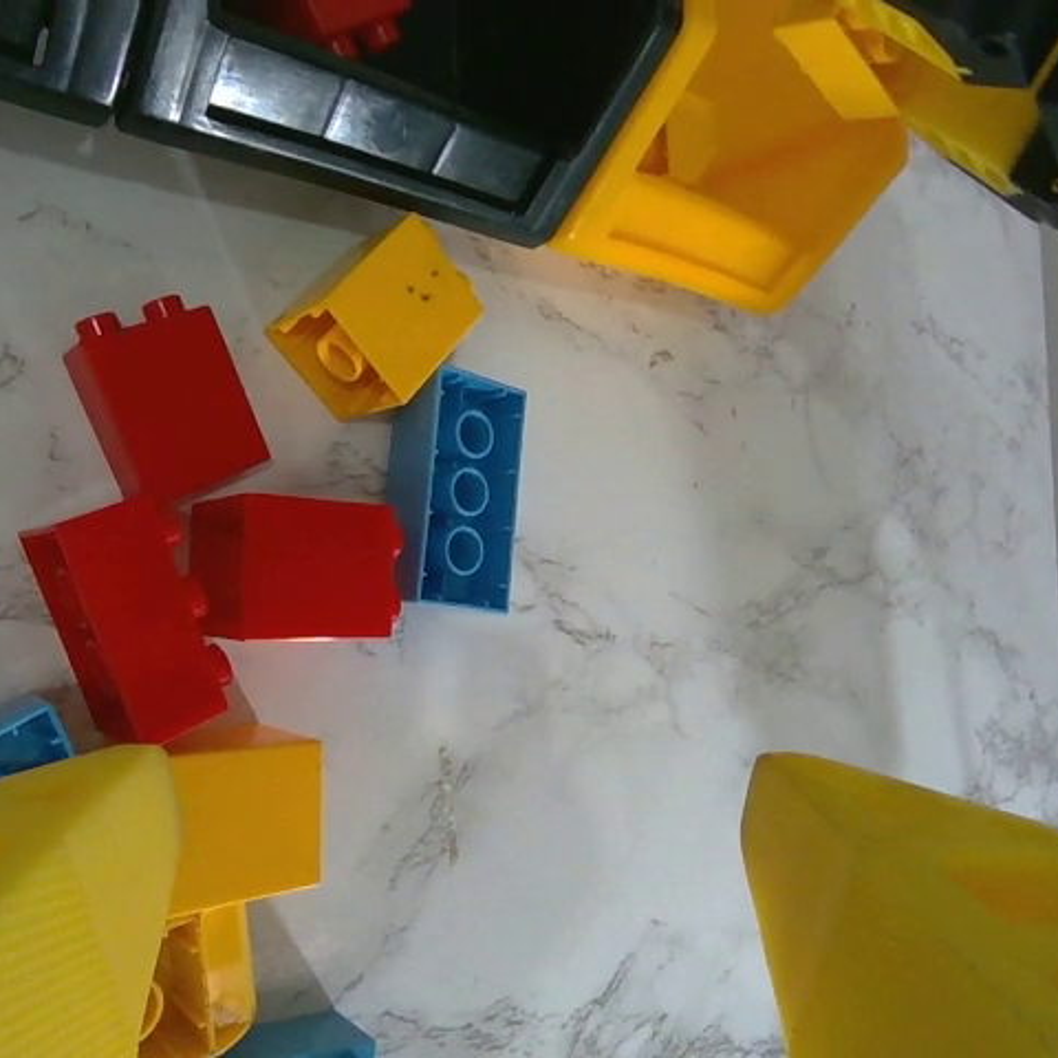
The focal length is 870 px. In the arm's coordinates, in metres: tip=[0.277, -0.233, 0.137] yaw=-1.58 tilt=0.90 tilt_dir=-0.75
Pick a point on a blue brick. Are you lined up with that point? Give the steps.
Blue brick: at (452, 461)
Spot straight below the gripper: (150, 710)
Gap right in the picture ≈ 0.084 m
Gap up in the picture ≈ 0.060 m
Picture right, in the arm's axes = (cos(yaw), sin(yaw)) = (cos(-1.58), sin(-1.58)) = (-0.009, -1.000)
Picture up, in the arm's axes = (-sin(yaw), cos(yaw)) = (1.000, -0.009)
Move = gap right × picture right + gap up × picture up = 0.084 × (-0.009, -1.000) + 0.060 × (1.000, -0.009) = (0.059, -0.085) m
New position = tip + move = (0.277, -0.233) + (0.059, -0.085) = (0.336, -0.318) m
Length of the move = √(0.059² + (-0.085)²) = 0.103 m
Lined up (within 0.02 m)? 0.103 ≥ 0.02, so no
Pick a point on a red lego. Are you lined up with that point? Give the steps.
Red lego: at (159, 386)
Spot straight below the gripper: (150, 710)
Gap right in the picture ≈ 0.005 m
Gap up in the picture ≈ 0.068 m
Picture right, in the arm's axes = (cos(yaw), sin(yaw)) = (cos(-1.58), sin(-1.58)) = (-0.009, -1.000)
Picture up, in the arm's axes = (-sin(yaw), cos(yaw)) = (1.000, -0.009)
Move = gap right × picture right + gap up × picture up = 0.005 × (-0.009, -1.000) + 0.068 × (1.000, -0.009) = (0.068, -0.006) m
New position = tip + move = (0.277, -0.233) + (0.068, -0.006) = (0.345, -0.239) m
Length of the move = √(0.068² + (-0.006)²) = 0.068 m
Lined up (within 0.02 m)? 0.068 ≥ 0.02, so no
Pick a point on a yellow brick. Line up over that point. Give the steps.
Yellow brick: at (375, 331)
Spot straight below the gripper: (150, 710)
Gap right in the picture ≈ 0.050 m
Gap up in the picture ≈ 0.085 m
Picture right, in the arm's axes = (cos(yaw), sin(yaw)) = (cos(-1.58), sin(-1.58)) = (-0.009, -1.000)
Picture up, in the arm's axes = (-sin(yaw), cos(yaw)) = (1.000, -0.009)
Move = gap right × picture right + gap up × picture up = 0.050 × (-0.009, -1.000) + 0.085 × (1.000, -0.009) = (0.085, -0.051) m
New position = tip + move = (0.277, -0.233) + (0.085, -0.051) = (0.362, -0.284) m
Length of the move = √(0.085² + (-0.051)²) = 0.099 m
Already lined up (within 0.02 m)? 0.099 ≥ 0.02, so no
